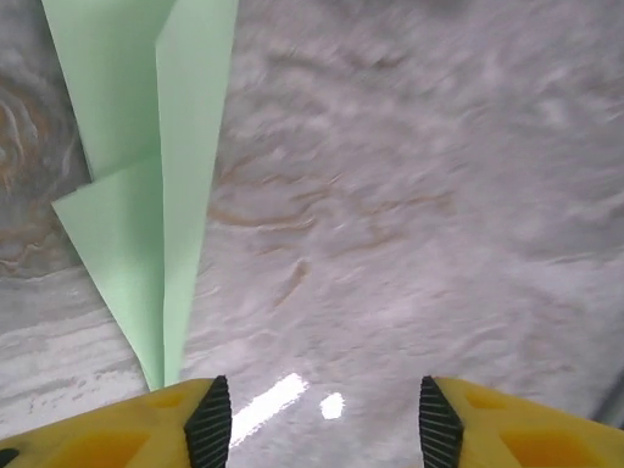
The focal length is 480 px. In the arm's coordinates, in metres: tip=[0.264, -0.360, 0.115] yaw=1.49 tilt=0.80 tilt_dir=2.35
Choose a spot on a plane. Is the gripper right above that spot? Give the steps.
Plane: pixel (117, 77)
Going straight down, the gripper lands at: (172, 348)
Gap right in the picture ≈ -0.025 m
Gap up in the picture ≈ 0.098 m
Picture right, in the arm's axes = (cos(yaw), sin(yaw)) = (cos(1.49), sin(1.49)) = (0.081, 0.997)
Picture up, in the arm's axes = (-sin(yaw), cos(yaw)) = (-0.997, 0.081)
Move = gap right * picture right + gap up * picture up = -0.025 * (0.081, 0.997) + 0.098 * (-0.997, 0.081) = (-0.100, -0.017) m
New position = tip + move = (0.264, -0.360) + (-0.100, -0.017) = (0.164, -0.377) m
Distance to move = sqrt((-0.100)^2 + (-0.017)^2) = 0.101 m
Lined up (within 0.02 m)? 0.101 >= 0.02, so no
